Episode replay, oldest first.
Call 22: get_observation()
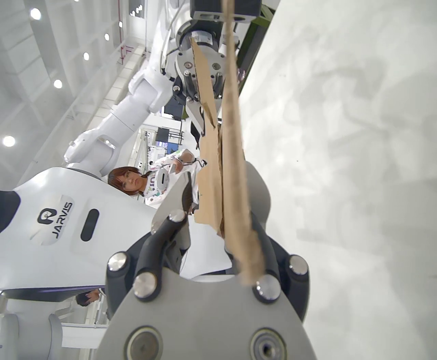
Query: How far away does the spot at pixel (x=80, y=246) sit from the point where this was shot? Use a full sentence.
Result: From the look of it, the spot at pixel (x=80, y=246) is 12.4 inches from the camera.
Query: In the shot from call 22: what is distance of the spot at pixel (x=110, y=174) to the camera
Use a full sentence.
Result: Along the camera's viewing axis, the spot at pixel (x=110, y=174) is 40.3 inches out.
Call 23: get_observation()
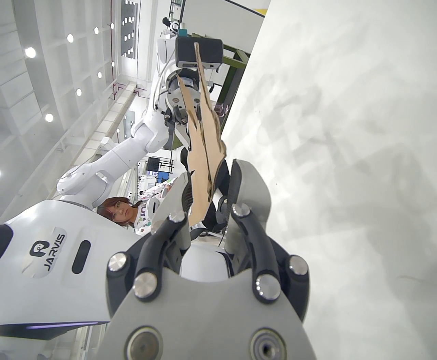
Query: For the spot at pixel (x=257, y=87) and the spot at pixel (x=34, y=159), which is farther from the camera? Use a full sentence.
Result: Ranking the spot at pixel (x=257, y=87) and the spot at pixel (x=34, y=159) by depth, the farther comes out as the spot at pixel (x=34, y=159).
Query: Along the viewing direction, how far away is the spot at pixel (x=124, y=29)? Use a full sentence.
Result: From the lens, the spot at pixel (x=124, y=29) is about 212.3 inches away.
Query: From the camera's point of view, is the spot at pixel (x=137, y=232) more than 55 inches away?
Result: No
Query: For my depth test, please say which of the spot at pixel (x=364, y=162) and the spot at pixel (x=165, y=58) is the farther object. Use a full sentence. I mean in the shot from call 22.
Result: Looking at the spot at pixel (x=364, y=162) and the spot at pixel (x=165, y=58), the one further back is the spot at pixel (x=165, y=58).
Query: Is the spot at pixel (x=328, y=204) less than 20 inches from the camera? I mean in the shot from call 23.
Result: Yes
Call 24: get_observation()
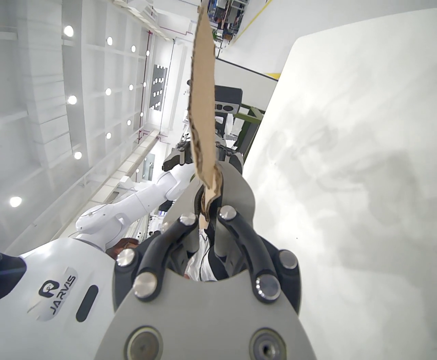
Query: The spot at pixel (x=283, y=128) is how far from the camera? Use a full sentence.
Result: Along the camera's viewing axis, the spot at pixel (x=283, y=128) is 18.2 inches out.
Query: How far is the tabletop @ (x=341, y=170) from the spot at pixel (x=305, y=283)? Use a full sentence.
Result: distance from the tabletop @ (x=341, y=170) to the spot at pixel (x=305, y=283) is roughly 8.7 inches
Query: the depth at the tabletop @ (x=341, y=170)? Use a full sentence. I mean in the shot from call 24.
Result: Relative to the camera, the tabletop @ (x=341, y=170) sits at a depth of 10.4 inches.
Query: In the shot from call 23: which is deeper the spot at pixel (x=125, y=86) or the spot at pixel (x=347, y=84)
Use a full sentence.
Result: Of the spot at pixel (x=125, y=86) and the spot at pixel (x=347, y=84), the one with the larger depth is the spot at pixel (x=125, y=86).
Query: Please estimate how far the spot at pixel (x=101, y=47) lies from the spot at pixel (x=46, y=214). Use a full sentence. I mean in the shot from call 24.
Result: Taking depth into account, the spot at pixel (x=101, y=47) and the spot at pixel (x=46, y=214) are 190.4 inches apart.
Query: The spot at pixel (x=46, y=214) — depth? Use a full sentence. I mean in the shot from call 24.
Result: From the look of it, the spot at pixel (x=46, y=214) is 155.5 inches from the camera.
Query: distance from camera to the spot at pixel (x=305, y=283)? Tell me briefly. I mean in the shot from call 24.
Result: The spot at pixel (x=305, y=283) sits 11.4 inches from the camera.
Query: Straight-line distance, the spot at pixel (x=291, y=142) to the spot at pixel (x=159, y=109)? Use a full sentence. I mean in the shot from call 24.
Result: The spot at pixel (x=159, y=109) lies at a distance from the spot at pixel (x=291, y=142) of about 301.6 inches.
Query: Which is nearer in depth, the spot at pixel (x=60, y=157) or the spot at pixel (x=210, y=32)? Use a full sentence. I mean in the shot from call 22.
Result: From the camera's viewpoint, the closer of the spot at pixel (x=60, y=157) and the spot at pixel (x=210, y=32) is the spot at pixel (x=210, y=32).
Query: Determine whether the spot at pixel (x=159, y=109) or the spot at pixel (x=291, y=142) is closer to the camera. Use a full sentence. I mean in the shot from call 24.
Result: Of the two, the spot at pixel (x=159, y=109) and the spot at pixel (x=291, y=142), the one nearest the camera is the spot at pixel (x=291, y=142).
